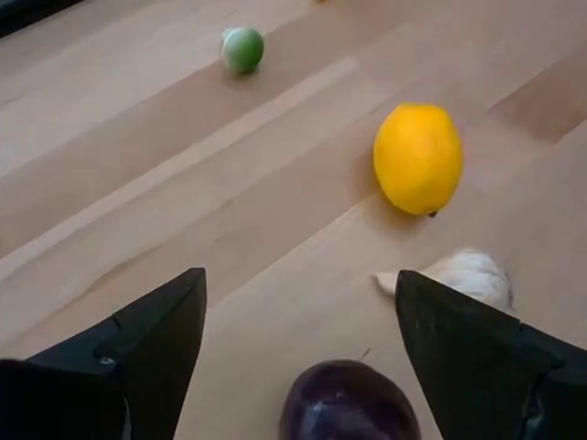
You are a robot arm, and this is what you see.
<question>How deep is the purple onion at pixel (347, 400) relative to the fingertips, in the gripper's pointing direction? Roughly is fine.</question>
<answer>Roughly 5 cm ahead of the tips.</answer>
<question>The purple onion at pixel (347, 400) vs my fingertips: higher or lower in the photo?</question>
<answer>The purple onion at pixel (347, 400) is lower in the photo.</answer>
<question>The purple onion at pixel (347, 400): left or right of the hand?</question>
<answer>I'd say right.</answer>
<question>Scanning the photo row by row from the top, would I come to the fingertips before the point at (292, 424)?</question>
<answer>Yes.</answer>
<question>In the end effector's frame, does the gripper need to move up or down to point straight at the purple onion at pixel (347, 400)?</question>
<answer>The gripper should go down.</answer>
